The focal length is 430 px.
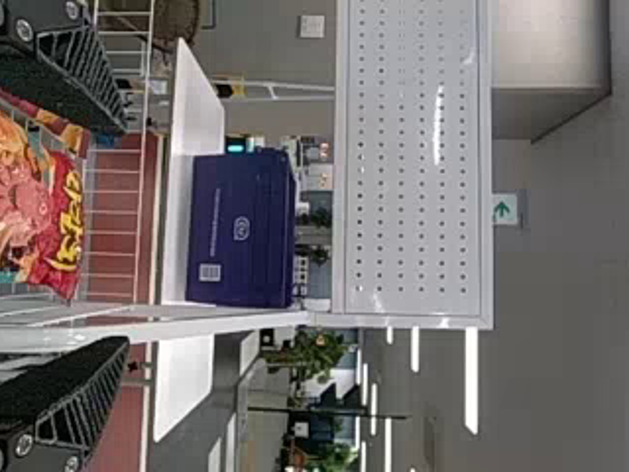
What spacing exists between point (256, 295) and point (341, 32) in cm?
93.4

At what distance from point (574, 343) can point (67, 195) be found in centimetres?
273.9

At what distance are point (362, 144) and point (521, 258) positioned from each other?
2.956m

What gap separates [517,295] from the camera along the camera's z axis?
124.67 inches

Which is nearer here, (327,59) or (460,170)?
(460,170)

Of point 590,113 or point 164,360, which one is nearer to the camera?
point 164,360

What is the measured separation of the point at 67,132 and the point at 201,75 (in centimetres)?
109.7

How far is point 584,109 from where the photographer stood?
2421 millimetres

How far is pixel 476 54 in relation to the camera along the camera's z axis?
21.64 inches

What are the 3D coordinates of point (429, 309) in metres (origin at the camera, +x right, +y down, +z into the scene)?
(0.137, 0.088, 0.519)

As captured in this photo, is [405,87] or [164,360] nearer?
[405,87]

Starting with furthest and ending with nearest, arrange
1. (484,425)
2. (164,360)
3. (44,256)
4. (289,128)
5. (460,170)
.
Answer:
1. (484,425)
2. (289,128)
3. (164,360)
4. (460,170)
5. (44,256)

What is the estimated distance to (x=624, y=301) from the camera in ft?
6.840

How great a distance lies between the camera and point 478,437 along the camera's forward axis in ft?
12.435

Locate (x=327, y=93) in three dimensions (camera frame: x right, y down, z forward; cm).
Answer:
(6.5, -75.4, 225.7)

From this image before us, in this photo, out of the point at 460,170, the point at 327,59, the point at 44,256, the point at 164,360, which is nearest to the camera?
the point at 44,256

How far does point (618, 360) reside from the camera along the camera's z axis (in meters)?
2.114

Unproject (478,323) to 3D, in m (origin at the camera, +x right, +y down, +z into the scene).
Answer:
(0.195, 0.104, 0.517)

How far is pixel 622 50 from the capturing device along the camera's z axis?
214.0 cm

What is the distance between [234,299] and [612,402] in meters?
1.982

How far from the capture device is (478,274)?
1.712ft

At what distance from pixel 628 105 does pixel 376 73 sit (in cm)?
214.0

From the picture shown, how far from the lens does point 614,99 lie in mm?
2189
